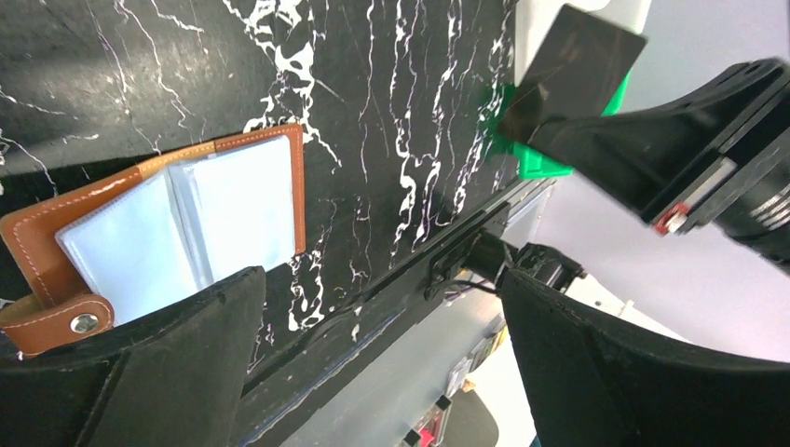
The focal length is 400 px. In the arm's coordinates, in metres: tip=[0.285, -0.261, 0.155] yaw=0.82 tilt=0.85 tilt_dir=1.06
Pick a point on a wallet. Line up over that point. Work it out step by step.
Wallet: at (61, 314)
Where the gripper would land: (202, 155)
Gap right in the image ≈ -0.089 m
Gap up in the image ≈ -0.023 m
Image right, in the arm's axes = (cos(yaw), sin(yaw)) = (cos(0.82), sin(0.82)) = (0.682, 0.731)
Image up, in the arm's axes = (-sin(yaw), cos(yaw)) = (-0.731, 0.682)
Move = gap right × image right + gap up × image up = -0.089 × (0.682, 0.731) + (-0.023) × (-0.731, 0.682) = (-0.044, -0.081) m
Goal = tip + move = (0.285, -0.261) + (-0.044, -0.081) = (0.241, -0.342) m
Length of the move = √((-0.044)² + (-0.081)²) = 0.092 m
Already lined up (within 0.02 m)? 0.092 ≥ 0.02, so no
